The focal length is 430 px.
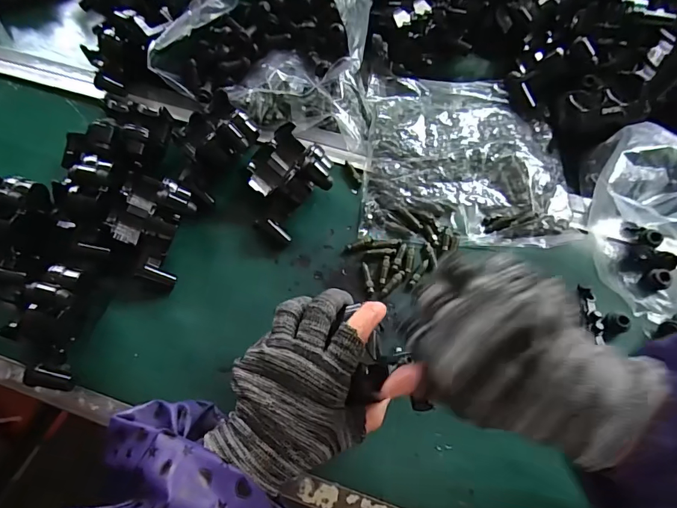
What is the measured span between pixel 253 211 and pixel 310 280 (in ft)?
0.275

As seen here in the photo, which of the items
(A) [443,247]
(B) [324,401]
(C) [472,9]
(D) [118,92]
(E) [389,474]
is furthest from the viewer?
(C) [472,9]

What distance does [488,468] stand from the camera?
31.9cm

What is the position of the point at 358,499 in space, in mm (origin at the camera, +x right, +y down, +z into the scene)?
(14, 177, 309)

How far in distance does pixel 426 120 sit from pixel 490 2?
182mm

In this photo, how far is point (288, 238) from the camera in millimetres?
382

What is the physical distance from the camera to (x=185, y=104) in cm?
48.0

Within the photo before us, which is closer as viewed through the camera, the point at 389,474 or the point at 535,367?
the point at 535,367

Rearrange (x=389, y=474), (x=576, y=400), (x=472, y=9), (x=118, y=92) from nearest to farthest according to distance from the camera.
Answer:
(x=576, y=400) → (x=389, y=474) → (x=118, y=92) → (x=472, y=9)

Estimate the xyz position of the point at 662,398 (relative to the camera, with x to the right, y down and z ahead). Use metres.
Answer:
(0.144, 0.064, 0.200)

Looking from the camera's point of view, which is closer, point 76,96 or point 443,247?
point 443,247

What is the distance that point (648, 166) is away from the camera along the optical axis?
1.179ft

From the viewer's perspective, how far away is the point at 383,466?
32.1 cm

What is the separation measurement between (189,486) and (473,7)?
53.8 cm

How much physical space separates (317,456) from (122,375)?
0.177m

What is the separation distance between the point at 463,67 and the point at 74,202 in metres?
0.435

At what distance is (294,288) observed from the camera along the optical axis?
37.5 cm

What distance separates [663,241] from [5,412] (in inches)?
44.67

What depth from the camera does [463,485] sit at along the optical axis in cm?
31.7

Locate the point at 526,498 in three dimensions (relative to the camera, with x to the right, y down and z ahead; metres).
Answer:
(0.130, 0.170, 0.307)

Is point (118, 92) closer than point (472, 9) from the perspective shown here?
Yes

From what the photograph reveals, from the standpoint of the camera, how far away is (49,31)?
0.539 meters

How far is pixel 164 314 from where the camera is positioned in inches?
14.14
